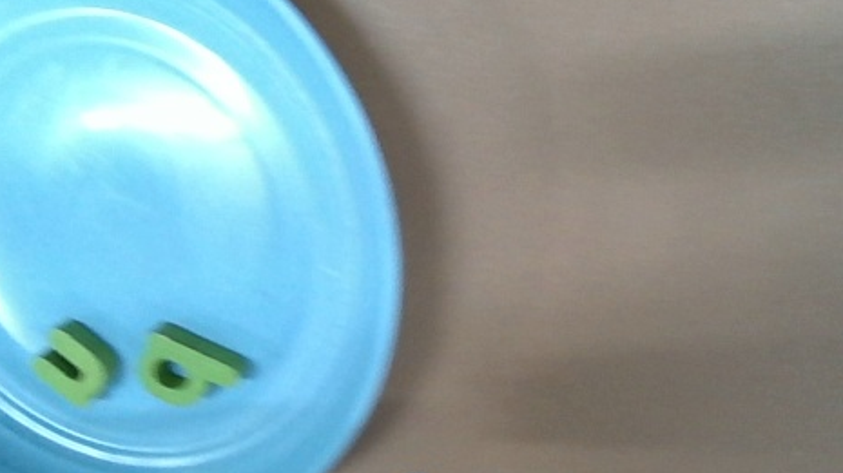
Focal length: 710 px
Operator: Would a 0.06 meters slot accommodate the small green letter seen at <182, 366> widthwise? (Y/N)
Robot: Y
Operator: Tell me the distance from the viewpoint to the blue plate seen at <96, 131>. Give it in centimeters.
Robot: 22 centimeters
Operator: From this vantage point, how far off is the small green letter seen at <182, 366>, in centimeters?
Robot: 23 centimeters
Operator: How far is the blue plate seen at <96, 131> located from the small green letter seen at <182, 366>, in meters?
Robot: 0.08 meters
